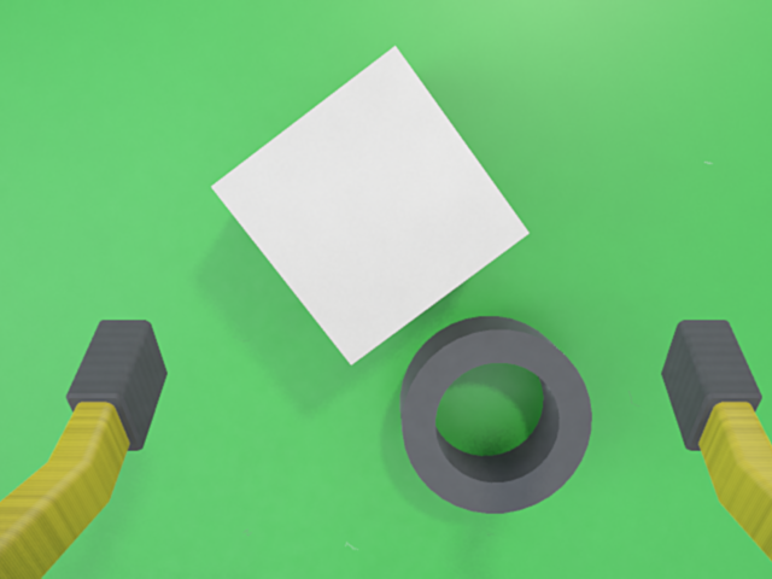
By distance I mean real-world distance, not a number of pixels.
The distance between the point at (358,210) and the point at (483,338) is 53 mm.
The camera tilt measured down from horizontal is 81 degrees.
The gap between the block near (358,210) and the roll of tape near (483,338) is 15 mm.
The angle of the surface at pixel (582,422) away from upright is 90 degrees.
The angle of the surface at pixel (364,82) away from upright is 90 degrees.
